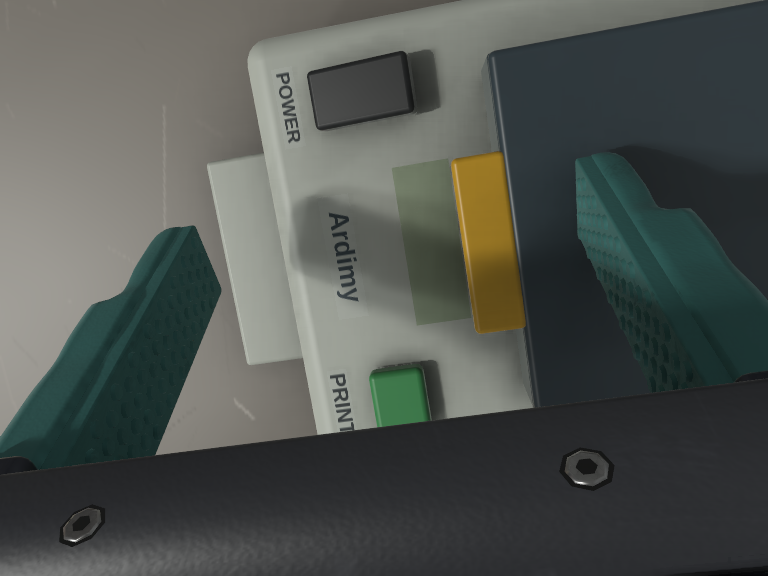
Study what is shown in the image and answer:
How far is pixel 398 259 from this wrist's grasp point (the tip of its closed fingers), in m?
0.031

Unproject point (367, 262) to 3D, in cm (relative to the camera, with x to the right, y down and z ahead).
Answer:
(-0.5, -0.7, 18.4)

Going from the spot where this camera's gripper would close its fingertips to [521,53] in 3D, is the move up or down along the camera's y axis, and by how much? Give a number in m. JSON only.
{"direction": "up", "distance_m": 0.040}

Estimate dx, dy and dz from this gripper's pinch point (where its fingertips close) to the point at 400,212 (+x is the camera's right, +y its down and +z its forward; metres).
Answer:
(0.004, -0.007, 0.028)

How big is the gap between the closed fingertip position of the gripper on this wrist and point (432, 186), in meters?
0.032

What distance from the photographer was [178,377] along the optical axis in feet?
0.433

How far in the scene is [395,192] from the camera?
18.0 centimetres

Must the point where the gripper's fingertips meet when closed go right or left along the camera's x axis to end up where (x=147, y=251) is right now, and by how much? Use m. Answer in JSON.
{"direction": "left", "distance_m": 0.054}

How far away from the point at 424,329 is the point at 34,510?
0.421 feet

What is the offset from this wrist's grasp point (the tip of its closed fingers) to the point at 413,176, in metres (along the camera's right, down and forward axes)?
(0.008, -0.017, 0.026)

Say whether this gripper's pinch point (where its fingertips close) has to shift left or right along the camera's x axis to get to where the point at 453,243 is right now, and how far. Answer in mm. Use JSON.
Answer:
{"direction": "right", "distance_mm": 19}

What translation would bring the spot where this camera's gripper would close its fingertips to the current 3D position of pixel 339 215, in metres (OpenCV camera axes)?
(-0.013, -0.007, 0.030)

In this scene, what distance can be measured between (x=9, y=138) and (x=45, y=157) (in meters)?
0.015

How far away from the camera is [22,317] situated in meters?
0.252

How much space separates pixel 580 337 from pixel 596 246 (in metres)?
0.032

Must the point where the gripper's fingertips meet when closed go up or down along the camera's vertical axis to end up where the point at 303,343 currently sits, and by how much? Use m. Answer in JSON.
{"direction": "down", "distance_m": 0.031}

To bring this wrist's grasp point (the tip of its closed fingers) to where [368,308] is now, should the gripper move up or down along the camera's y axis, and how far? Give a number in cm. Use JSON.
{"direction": "down", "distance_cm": 2.0}

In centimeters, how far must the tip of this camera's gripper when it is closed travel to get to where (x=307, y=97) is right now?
5.1

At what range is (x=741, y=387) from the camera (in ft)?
0.204

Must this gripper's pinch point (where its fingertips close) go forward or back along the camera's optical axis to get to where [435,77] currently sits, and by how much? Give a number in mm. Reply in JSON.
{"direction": "forward", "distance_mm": 21}
